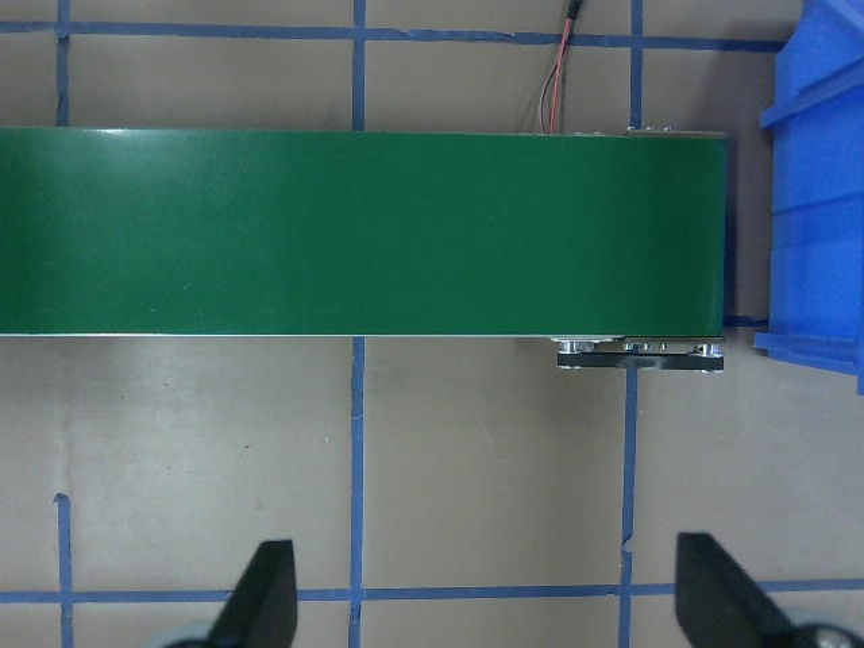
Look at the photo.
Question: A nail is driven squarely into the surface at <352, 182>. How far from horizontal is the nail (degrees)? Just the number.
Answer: 90

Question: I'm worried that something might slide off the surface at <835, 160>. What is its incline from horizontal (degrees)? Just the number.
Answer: 88

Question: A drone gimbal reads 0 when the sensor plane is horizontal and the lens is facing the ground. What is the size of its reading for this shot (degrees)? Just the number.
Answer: 3

